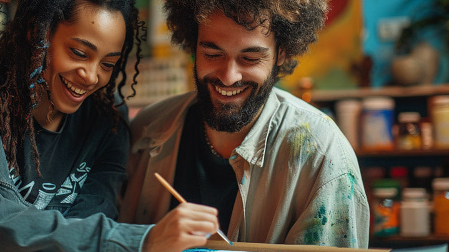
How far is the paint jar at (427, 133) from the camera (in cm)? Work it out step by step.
Edge pixels: (425, 118), (428, 149)
True size ≈ 16.8 cm
Size in pixels = √((428 − 425)² + (149 − 118)²) = 31 px
Focal length ≈ 640 px
Depth = focal length × true size / size in pixels = 640 × 16.8 / 31 = 346.8 cm
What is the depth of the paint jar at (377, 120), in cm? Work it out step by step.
Edge pixels: (377, 97), (377, 150)
True size ≈ 28.4 cm
Size in pixels = 150 − 97 = 53 px
Depth = focal length × true size / size in pixels = 640 × 28.4 / 53 = 342.9 cm
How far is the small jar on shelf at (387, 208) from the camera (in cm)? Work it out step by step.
Edge pixels: (386, 187), (386, 236)
True size ≈ 26.2 cm
Size in pixels = 236 − 187 = 49 px
Depth = focal length × true size / size in pixels = 640 × 26.2 / 49 = 342.2 cm
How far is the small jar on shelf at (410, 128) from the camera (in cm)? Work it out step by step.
Edge pixels: (409, 111), (409, 150)
True size ≈ 20.4 cm
Size in pixels = 150 − 111 = 39 px
Depth = focal length × true size / size in pixels = 640 × 20.4 / 39 = 334.8 cm
